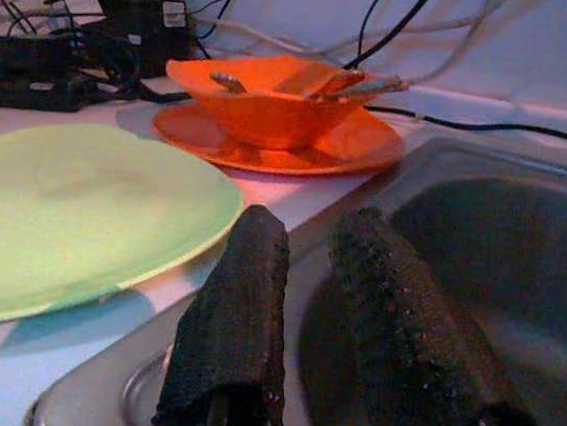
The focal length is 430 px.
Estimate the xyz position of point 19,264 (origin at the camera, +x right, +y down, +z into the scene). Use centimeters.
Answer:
(-12.7, 2.5, 20.1)

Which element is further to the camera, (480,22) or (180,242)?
(480,22)

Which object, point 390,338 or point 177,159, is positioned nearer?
point 390,338

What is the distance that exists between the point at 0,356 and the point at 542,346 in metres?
0.404

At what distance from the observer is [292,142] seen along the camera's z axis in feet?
1.154

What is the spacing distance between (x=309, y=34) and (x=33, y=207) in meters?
0.401

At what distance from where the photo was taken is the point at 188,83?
1.191ft

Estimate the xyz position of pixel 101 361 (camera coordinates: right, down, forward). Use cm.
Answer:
(-6.6, 5.4, 15.4)

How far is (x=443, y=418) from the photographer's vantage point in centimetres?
5.8

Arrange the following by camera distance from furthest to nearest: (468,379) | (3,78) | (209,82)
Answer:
(3,78) > (209,82) > (468,379)

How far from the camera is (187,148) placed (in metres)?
0.339

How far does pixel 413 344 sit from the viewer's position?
0.063m

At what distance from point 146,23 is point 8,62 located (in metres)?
0.198

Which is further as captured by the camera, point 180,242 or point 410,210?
point 410,210

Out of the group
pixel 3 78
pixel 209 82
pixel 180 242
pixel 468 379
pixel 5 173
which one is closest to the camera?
pixel 468 379

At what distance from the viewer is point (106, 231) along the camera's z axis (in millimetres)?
230

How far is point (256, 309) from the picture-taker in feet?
0.216

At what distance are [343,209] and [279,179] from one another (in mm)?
63

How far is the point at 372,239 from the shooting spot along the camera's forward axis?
3.33 inches

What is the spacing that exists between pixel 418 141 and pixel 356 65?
0.384 ft

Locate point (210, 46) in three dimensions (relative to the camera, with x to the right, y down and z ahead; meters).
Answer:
(-0.111, -0.253, 0.627)

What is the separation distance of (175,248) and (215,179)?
0.085 metres

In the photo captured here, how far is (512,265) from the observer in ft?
1.184
